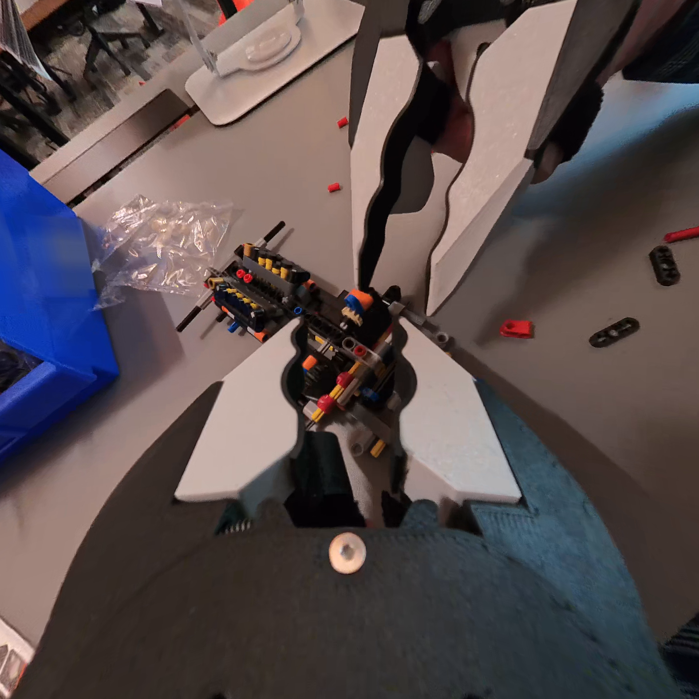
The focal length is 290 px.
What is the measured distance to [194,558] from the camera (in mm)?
48

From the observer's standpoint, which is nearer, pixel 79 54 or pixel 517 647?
pixel 517 647

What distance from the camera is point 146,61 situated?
8.505 ft

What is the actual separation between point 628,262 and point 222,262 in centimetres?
28.6

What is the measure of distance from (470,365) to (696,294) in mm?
118

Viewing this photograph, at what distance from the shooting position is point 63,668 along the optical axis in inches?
1.61

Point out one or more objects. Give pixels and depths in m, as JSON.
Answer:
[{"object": "table", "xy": [264, 162], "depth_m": 0.294}, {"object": "bag", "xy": [162, 245], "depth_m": 0.282}]

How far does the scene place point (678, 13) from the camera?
0.131m

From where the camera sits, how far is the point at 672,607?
115 mm

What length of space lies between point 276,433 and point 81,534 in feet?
0.742

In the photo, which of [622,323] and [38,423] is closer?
[622,323]

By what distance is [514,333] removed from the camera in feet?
0.540

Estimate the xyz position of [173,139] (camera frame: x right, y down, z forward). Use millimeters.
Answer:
(-217, -259, 361)

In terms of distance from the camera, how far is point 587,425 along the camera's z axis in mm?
144

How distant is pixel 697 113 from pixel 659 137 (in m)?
0.028

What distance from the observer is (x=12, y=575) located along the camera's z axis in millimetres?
199

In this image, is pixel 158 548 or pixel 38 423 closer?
pixel 158 548

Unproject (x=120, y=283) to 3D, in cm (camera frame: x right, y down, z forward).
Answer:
(-21.6, -6.2, 27.7)
